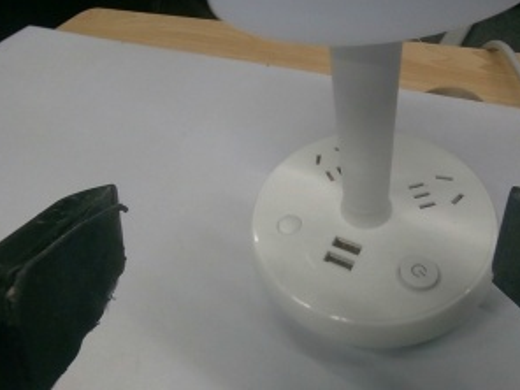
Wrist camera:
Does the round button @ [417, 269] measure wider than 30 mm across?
No

